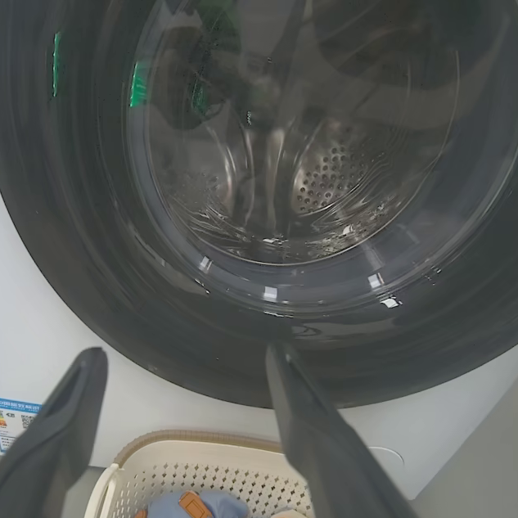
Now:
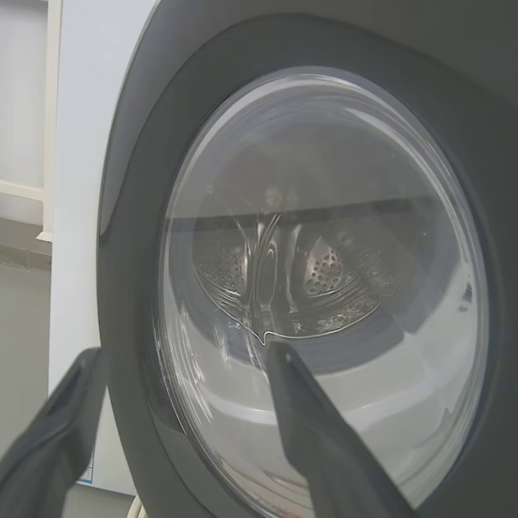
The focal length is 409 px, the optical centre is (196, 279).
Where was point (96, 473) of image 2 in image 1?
hidden
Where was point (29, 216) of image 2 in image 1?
out of view
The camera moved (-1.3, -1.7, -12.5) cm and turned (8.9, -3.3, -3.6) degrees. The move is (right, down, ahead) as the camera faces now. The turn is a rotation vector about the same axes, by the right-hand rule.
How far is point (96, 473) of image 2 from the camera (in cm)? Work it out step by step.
Same point in image 1: hidden, so can't triangulate
Estimated depth ≈ 58.8 cm
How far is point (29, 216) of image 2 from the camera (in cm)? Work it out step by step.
Same point in image 1: out of view, so can't triangulate
Estimated depth ≈ 136.2 cm
